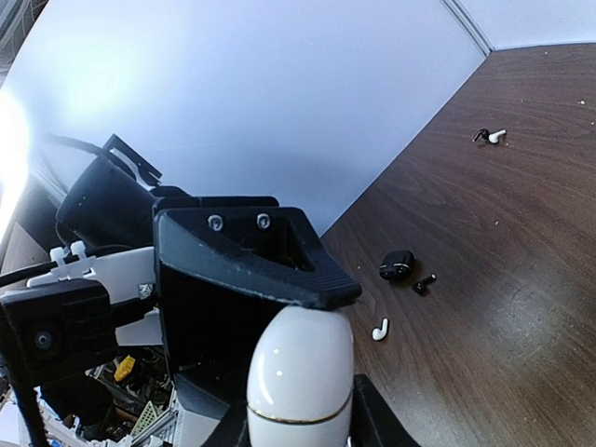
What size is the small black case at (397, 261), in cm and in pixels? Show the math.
True size ≈ 4.4 cm
Endpoints: (397, 250), (397, 281)
Size in pixels = 281 − 250 = 31 px
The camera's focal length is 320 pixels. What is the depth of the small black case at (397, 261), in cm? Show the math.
Distance = focal length × true size / size in pixels = 320 × 4.4 / 31 = 45.4 cm
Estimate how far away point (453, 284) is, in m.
0.345
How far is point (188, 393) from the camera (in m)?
0.117
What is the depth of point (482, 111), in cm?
50.5
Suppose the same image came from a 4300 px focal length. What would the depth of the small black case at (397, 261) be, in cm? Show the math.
Distance = focal length × true size / size in pixels = 4300 × 4.4 / 31 = 610.3 cm
